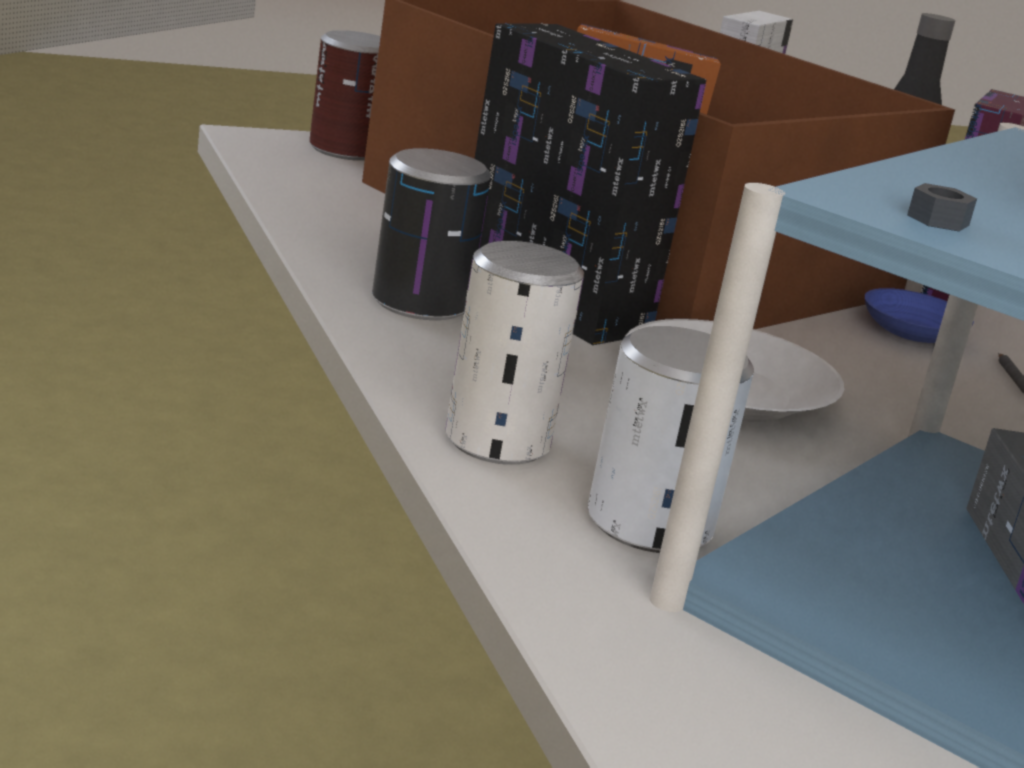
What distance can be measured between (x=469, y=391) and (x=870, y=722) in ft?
1.008

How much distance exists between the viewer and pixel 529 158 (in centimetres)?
114.2

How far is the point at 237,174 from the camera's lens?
1363 millimetres

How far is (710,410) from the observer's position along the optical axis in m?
0.747

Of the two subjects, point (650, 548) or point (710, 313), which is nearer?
point (650, 548)

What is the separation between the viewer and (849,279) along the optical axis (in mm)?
1279

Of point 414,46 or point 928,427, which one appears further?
point 414,46

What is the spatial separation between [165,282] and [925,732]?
3.113 metres

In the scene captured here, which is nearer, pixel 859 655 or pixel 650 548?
pixel 859 655

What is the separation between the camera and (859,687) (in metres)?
0.739

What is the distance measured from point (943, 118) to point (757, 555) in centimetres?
59.7

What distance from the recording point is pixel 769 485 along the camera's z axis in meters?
0.951

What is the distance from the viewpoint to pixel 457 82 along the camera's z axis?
4.224 ft

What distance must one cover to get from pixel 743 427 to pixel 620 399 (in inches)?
8.72

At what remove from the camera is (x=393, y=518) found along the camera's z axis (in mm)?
2763

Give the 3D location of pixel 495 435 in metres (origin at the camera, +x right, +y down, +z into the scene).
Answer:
(-0.010, 0.031, 0.905)

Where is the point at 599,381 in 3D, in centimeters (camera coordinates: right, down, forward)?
(6.1, -0.2, 106.0)
